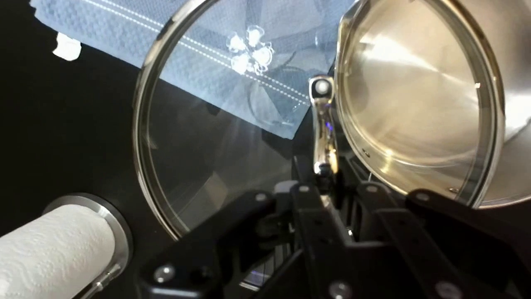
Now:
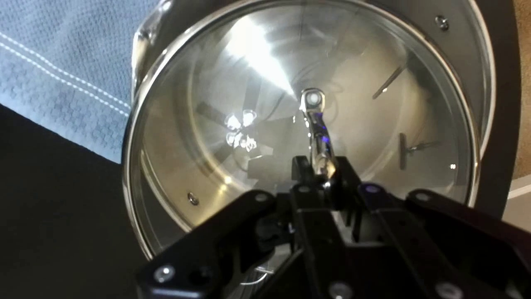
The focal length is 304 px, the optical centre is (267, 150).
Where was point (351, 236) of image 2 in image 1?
on the gripper
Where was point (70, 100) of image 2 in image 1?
[251, 90]
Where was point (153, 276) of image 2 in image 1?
on the gripper
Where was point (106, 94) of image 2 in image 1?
[279, 82]
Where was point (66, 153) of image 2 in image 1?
[245, 133]
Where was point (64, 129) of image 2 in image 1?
[246, 113]
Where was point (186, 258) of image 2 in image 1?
on the gripper
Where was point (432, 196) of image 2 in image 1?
on the gripper
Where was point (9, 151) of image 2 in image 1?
[204, 135]
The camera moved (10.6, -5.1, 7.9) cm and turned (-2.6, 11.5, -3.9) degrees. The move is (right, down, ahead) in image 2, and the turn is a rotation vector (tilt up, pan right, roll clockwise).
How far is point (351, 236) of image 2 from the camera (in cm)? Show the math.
Same point in image 1: it moves with the camera, so can't triangulate
Depth by eye: about 13.4 cm
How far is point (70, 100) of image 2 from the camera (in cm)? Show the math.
Same point in image 1: (251, 90)
Lens distortion: small
Without the rotation = (251, 90) rotated by (2.6, -11.5, 3.9) degrees = (193, 70)
Disparity in x = 193 - 70 = 123 px
Pixels from centre = 193 - 267 = -74 px
Depth = (focal length * move right - pixels from centre * move ahead) / disparity = (304 * 10.6 - (-74) * 7.9) / 123 = (3222.4 - (-584.6)) / 123 = 3807 / 123 = 31.0 cm
